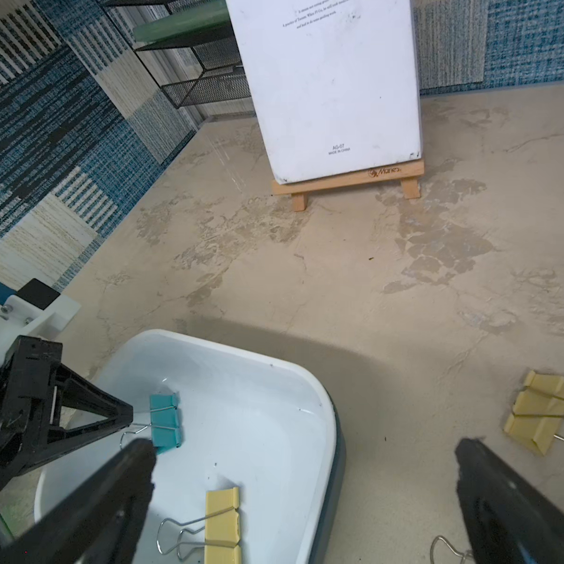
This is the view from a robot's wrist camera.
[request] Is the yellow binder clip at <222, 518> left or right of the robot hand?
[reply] It's left for the yellow binder clip at <222, 518>.
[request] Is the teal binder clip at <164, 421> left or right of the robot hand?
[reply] It's left for the teal binder clip at <164, 421>.
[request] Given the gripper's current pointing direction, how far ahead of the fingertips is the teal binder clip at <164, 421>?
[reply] 161 millimetres or so.
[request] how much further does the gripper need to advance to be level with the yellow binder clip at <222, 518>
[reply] The yellow binder clip at <222, 518> is 81 millimetres ahead.
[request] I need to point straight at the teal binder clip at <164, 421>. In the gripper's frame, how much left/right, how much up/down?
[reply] The sideways and vertical offset from the gripper's axis to the teal binder clip at <164, 421> is 142 millimetres left and 172 millimetres down.
